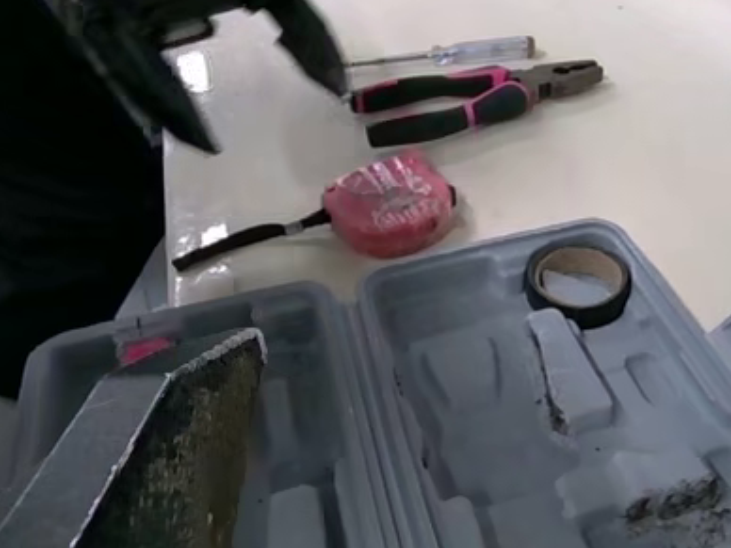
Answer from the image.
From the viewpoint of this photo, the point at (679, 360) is 25.7 centimetres away.
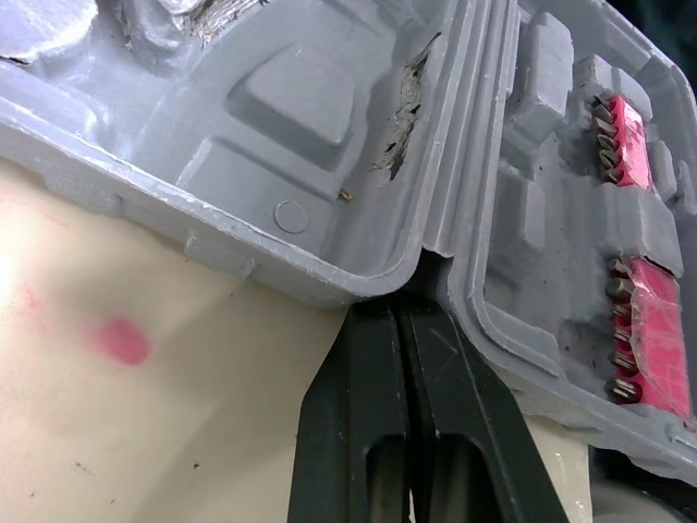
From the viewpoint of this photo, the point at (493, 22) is 13.5 centimetres away.
